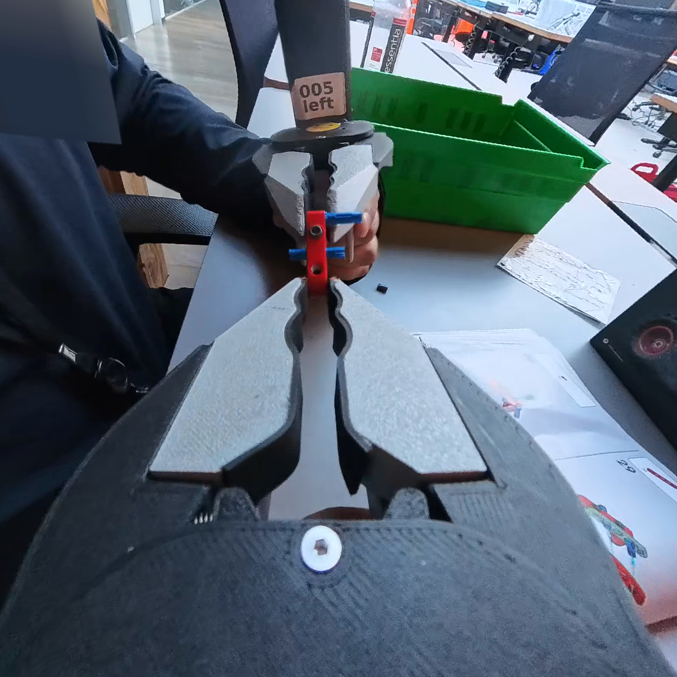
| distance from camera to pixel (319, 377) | 248 mm |
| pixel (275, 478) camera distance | 74 mm |
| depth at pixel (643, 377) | 292 mm |
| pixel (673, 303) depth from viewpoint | 270 mm |
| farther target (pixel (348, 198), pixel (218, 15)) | pixel (218, 15) |
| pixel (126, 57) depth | 296 mm |
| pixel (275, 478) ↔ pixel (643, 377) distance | 337 mm |
